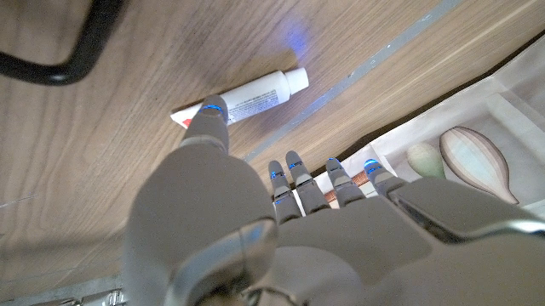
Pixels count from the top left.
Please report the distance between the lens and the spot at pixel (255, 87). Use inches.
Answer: 6.3 in
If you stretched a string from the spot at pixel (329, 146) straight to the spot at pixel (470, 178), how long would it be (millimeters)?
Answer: 215 mm
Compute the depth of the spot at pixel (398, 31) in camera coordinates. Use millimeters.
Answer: 178 mm
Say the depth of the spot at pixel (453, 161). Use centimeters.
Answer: 30.7 cm
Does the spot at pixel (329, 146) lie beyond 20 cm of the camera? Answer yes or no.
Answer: Yes
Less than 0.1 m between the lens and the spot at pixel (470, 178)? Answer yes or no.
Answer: No
